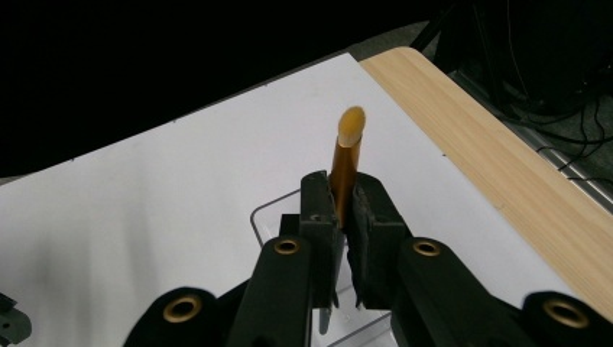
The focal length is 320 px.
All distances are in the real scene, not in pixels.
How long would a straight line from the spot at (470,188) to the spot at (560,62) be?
1.157 m.

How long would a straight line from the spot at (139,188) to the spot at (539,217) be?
0.412 m.

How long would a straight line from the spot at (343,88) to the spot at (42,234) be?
0.366 m.

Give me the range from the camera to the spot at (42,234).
0.318 m.

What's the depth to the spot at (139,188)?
0.339 m.

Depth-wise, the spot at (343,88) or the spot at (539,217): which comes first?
The spot at (539,217).

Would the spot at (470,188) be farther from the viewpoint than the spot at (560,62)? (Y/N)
N.

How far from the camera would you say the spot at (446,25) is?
1.237 m.

